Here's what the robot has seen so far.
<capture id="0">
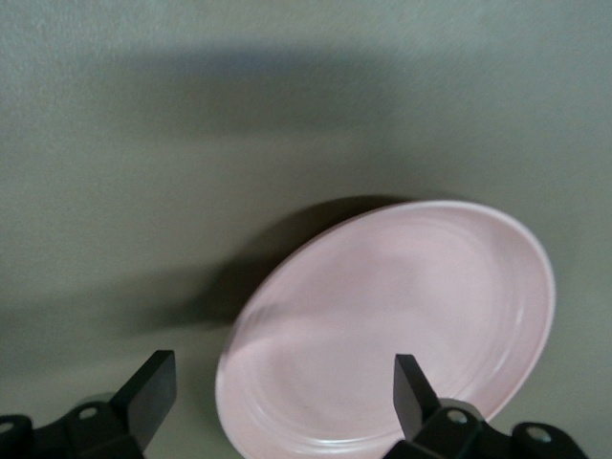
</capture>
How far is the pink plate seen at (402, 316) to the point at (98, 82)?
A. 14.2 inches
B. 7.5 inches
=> B
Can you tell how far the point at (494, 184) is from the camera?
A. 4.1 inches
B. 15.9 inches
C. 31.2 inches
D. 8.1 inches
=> D
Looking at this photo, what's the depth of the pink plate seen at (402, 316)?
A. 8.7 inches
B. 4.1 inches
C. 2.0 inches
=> A
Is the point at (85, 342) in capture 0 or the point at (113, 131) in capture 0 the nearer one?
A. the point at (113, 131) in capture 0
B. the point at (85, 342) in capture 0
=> A
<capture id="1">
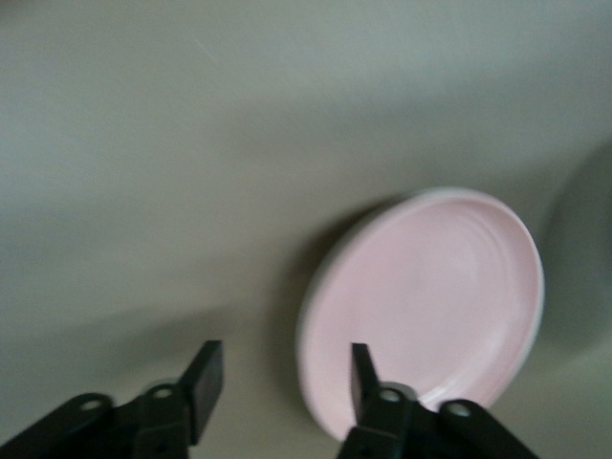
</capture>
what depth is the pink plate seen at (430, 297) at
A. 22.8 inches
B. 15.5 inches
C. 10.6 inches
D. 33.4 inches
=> C
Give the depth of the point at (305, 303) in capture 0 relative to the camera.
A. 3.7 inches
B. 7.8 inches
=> B
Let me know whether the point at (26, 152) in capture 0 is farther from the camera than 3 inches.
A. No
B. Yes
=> B
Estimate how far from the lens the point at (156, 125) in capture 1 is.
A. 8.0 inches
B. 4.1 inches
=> A
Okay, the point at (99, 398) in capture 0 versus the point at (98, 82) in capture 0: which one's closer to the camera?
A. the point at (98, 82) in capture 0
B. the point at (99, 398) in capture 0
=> A
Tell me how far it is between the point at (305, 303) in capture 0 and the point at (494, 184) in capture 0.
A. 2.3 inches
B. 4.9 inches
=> B
